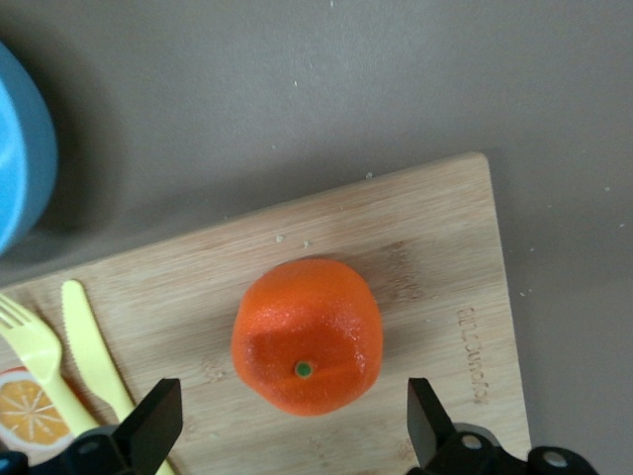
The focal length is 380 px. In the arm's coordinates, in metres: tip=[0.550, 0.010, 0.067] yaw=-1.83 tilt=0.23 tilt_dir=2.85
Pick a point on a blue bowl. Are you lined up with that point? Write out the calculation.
Blue bowl: pixel (27, 133)
Going straight down, the gripper lands at: (296, 379)
Gap right in the image ≈ -0.107 m
Gap up in the image ≈ 0.106 m
Image right, in the arm's axes = (cos(yaw), sin(yaw)) = (cos(-1.83), sin(-1.83)) = (-0.256, -0.967)
Image up, in the arm's axes = (-sin(yaw), cos(yaw)) = (0.967, -0.256)
Move = gap right × image right + gap up × image up = -0.107 × (-0.256, -0.967) + 0.106 × (0.967, -0.256) = (0.130, 0.076) m
Goal = tip + move = (0.550, 0.010) + (0.130, 0.076) = (0.680, 0.086) m
Distance to move = √(0.130² + 0.076²) = 0.151 m
Lined up (within 0.02 m)? 0.151 ≥ 0.02, so no
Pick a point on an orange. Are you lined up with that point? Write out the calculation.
Orange: pixel (307, 345)
Going straight down, the gripper lands at: (296, 379)
Gap right in the image ≈ 0.005 m
Gap up in the image ≈ 0.016 m
Image right, in the arm's axes = (cos(yaw), sin(yaw)) = (cos(-1.83), sin(-1.83)) = (-0.256, -0.967)
Image up, in the arm's axes = (-sin(yaw), cos(yaw)) = (0.967, -0.256)
Move = gap right × image right + gap up × image up = 0.005 × (-0.256, -0.967) + 0.016 × (0.967, -0.256) = (0.014, -0.009) m
Goal = tip + move = (0.550, 0.010) + (0.014, -0.009) = (0.564, 0.001) m
Distance to move = √(0.014² + (-0.009)²) = 0.017 m
Lined up (within 0.02 m)? 0.017 < 0.02, so yes
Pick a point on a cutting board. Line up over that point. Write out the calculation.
Cutting board: pixel (416, 230)
Going straight down, the gripper lands at: (296, 379)
Gap right in the image ≈ 0.063 m
Gap up in the image ≈ 0.050 m
Image right, in the arm's axes = (cos(yaw), sin(yaw)) = (cos(-1.83), sin(-1.83)) = (-0.256, -0.967)
Image up, in the arm's axes = (-sin(yaw), cos(yaw)) = (0.967, -0.256)
Move = gap right × image right + gap up × image up = 0.063 × (-0.256, -0.967) + 0.050 × (0.967, -0.256) = (0.032, -0.074) m
Goal = tip + move = (0.550, 0.010) + (0.032, -0.074) = (0.582, -0.064) m
Distance to move = √(0.032² + (-0.074)²) = 0.081 m
Lined up before moving (within 0.02 m)? 0.081 ≥ 0.02, so no
